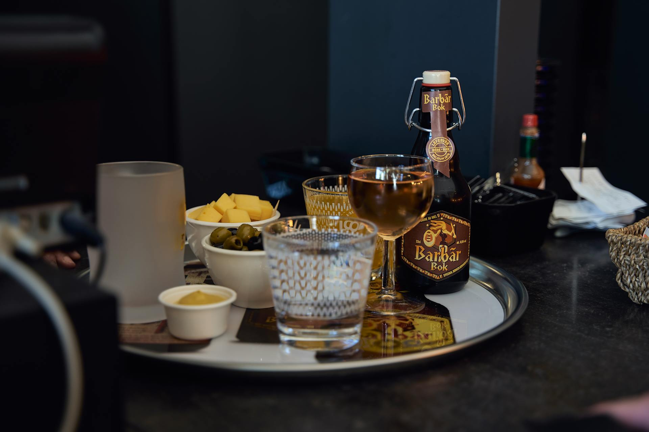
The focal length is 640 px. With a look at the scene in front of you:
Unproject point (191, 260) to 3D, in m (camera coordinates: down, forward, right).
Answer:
(0.08, 1.09, -0.23)

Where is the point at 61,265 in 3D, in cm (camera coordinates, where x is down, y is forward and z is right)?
(8, 105, -43)

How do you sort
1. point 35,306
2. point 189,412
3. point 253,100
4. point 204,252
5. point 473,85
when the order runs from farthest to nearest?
point 253,100, point 473,85, point 204,252, point 189,412, point 35,306

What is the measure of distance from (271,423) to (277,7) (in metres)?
2.92

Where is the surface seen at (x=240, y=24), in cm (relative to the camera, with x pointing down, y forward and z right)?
(-93, 309, -41)

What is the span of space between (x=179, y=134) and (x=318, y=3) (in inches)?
41.5

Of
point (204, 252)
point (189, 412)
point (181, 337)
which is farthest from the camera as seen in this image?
point (204, 252)

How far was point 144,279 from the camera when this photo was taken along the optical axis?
31.3 inches

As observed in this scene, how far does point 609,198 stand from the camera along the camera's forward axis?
1437 mm

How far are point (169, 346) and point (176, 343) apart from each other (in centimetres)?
1

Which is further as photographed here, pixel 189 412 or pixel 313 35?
pixel 313 35

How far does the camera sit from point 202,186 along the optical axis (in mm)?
3100

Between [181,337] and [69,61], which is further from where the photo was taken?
[181,337]

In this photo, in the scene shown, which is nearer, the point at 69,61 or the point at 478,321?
the point at 69,61

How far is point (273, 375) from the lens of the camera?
0.64 metres

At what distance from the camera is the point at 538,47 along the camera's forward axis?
3.09 metres

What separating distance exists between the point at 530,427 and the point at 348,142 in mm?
1548

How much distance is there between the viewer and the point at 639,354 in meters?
0.74

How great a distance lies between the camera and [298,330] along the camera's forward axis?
70 centimetres

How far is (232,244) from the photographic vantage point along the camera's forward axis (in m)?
0.83

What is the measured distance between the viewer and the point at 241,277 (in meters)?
0.82

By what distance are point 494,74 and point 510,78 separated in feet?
0.21

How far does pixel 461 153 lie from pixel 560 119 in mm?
1877
